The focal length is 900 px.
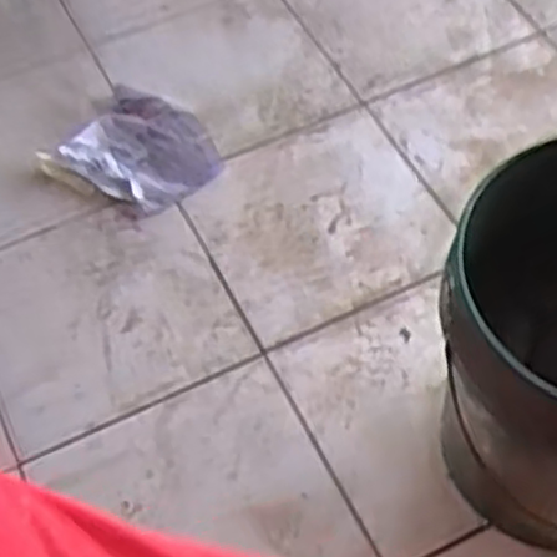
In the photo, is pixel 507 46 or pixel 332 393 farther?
pixel 507 46

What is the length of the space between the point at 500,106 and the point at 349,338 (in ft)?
1.441

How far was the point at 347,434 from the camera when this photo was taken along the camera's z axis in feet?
3.280

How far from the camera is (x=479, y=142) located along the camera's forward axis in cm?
124.7

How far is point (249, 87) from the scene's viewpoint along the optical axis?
1372 mm

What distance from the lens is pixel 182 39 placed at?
140.2 cm

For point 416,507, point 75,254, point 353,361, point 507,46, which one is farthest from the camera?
point 507,46

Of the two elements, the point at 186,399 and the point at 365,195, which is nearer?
the point at 186,399

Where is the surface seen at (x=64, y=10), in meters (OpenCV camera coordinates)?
(-0.330, -0.411, 1.451)

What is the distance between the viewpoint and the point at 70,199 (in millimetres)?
1218

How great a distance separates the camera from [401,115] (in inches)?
50.51

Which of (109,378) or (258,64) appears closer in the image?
(109,378)

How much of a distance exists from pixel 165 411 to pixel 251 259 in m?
0.224

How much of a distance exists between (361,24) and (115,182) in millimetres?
470

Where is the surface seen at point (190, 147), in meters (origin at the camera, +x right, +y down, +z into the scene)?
(-0.121, -0.179, 1.273)

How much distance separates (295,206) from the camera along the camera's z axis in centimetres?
118.8

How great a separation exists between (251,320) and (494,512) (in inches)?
14.71

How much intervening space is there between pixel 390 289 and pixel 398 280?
18 millimetres

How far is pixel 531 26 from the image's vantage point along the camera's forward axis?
1386mm

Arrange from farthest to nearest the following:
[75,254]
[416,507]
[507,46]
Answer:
[507,46] → [75,254] → [416,507]

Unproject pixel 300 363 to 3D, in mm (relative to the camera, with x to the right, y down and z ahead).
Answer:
(26, 99, 1050)

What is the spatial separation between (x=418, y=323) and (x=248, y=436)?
24.6 cm

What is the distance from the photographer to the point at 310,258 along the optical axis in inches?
44.60
